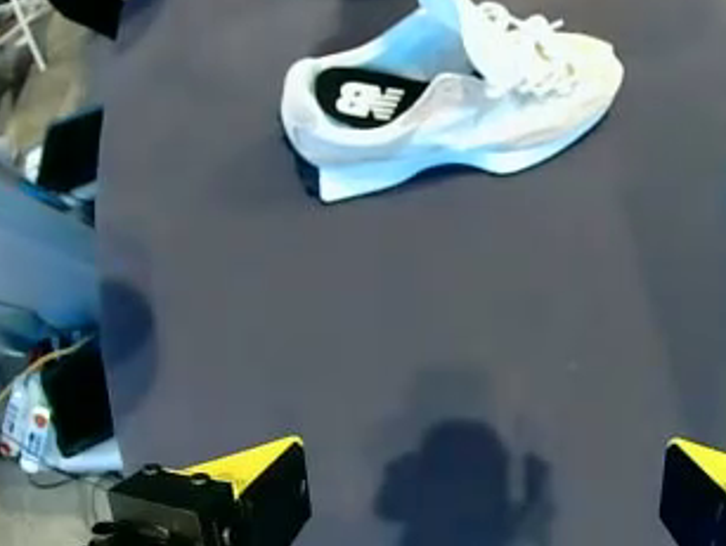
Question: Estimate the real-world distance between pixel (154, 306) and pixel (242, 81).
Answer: ~23 cm.

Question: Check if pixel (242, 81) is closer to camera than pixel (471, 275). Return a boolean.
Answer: False

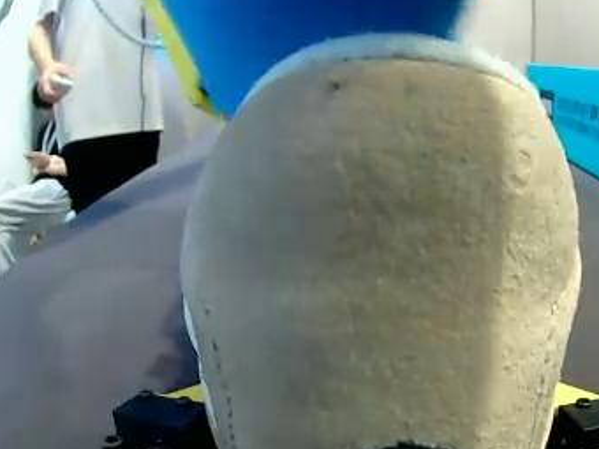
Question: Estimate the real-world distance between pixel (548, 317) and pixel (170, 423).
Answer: ~8 cm.

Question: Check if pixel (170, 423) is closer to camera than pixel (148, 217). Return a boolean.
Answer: True

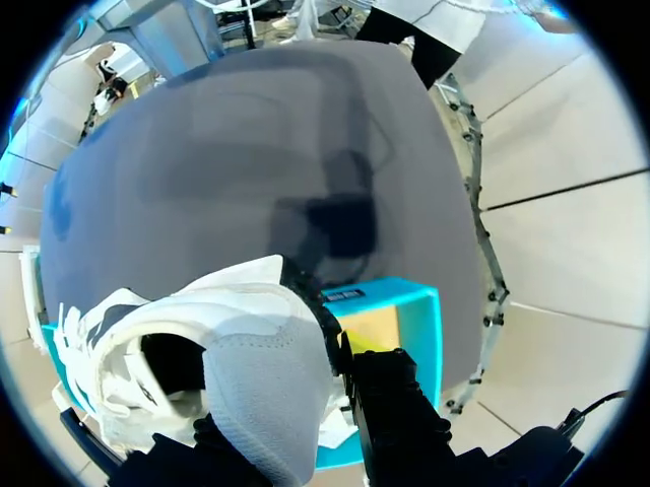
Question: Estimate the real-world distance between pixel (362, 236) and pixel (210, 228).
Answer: ~28 cm.

